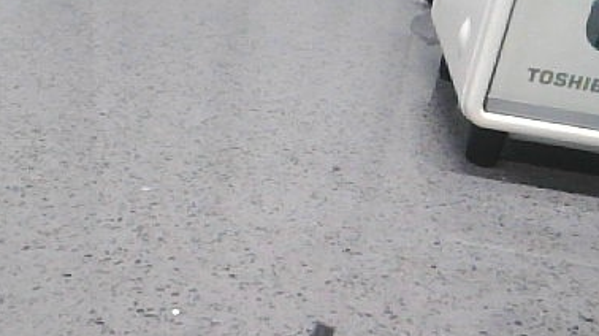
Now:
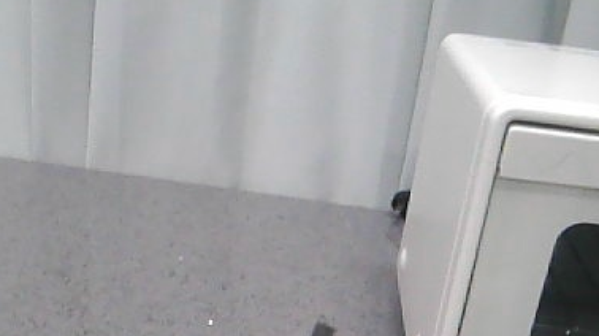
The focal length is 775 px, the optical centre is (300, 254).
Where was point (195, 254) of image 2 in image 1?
[210, 10]
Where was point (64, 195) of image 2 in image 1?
out of view
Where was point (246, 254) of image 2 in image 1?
[264, 15]
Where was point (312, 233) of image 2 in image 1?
[334, 7]
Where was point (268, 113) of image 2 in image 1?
out of view
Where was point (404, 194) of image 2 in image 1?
out of view
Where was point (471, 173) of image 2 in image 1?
out of view
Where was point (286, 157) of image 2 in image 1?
out of view
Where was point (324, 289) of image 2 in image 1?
[349, 44]
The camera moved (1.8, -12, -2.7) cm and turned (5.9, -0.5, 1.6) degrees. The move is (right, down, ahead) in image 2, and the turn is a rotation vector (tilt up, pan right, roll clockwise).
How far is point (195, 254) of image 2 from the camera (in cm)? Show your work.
In image 1: (210, 10)
Lens distortion: small
Without the rotation = (210, 10) rotated by (-5.9, 0.5, -1.6) degrees = (214, 98)
Parallax in y = 98 − 254 = -156 px
Pixels from centre = 98 − 254 = -156 px
Depth = (focal length × move down − pixels from centre × move ahead) / parallax = (775 × (-12) − (-156) × (-2.7)) / (-156) = (-9300 − 421.2) / (-156) = -9721.2 / (-156) = 62.3 cm
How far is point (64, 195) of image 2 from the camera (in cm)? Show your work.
In image 1: out of view, so can't triangulate
Depth by eye ≈ 70.9 cm
